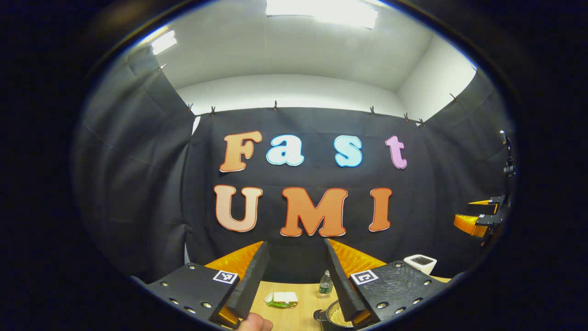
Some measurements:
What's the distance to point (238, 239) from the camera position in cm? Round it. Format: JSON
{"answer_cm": 52}
